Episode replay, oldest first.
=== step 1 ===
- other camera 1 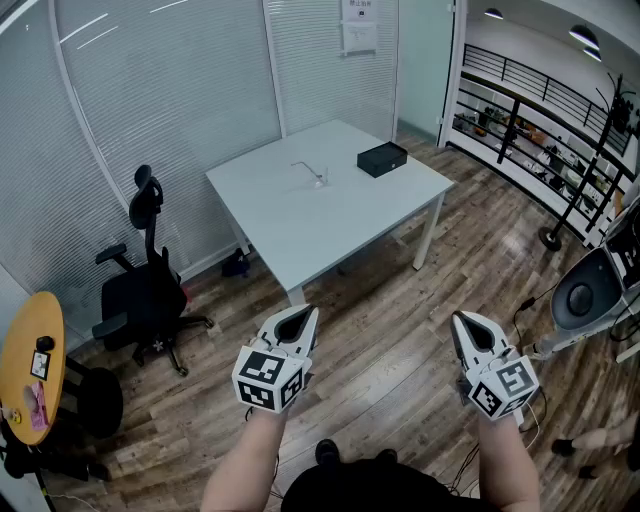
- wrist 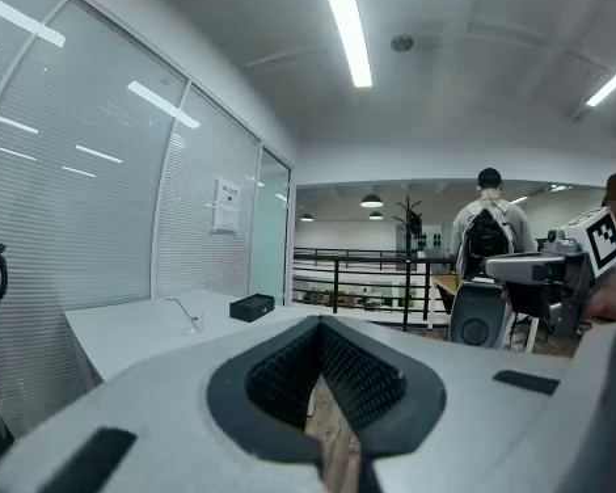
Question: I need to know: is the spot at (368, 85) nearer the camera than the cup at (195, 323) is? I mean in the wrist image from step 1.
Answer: No.

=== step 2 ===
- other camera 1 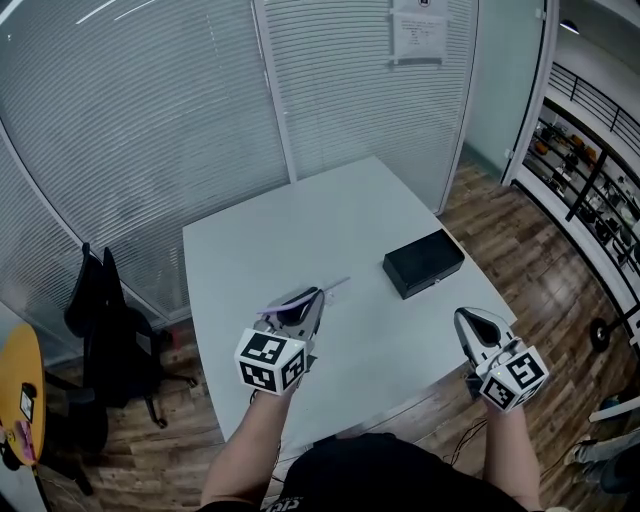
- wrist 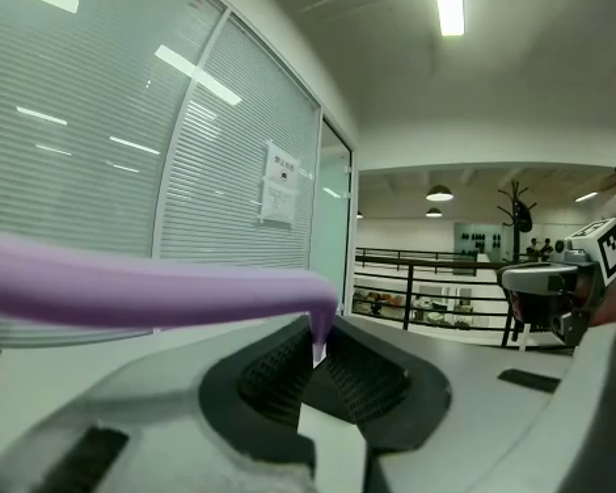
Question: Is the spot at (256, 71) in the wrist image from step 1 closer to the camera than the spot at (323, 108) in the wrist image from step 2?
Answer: No.

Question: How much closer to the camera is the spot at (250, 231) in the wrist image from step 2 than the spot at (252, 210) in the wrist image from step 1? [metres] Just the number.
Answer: 1.09

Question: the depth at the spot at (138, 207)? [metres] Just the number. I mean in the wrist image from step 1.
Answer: 0.99

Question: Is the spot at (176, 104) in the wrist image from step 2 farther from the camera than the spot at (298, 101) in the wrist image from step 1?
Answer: No.

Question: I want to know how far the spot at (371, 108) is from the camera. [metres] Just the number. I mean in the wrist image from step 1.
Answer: 2.57

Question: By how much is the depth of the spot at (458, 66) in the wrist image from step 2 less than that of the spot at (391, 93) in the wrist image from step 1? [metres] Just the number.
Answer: 0.70

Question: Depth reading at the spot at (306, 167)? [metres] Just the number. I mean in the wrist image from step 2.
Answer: 1.45

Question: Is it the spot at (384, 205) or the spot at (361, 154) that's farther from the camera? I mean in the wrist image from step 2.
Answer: spot at (384, 205)

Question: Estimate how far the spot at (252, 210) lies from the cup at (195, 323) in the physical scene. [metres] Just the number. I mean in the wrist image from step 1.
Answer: 1.53

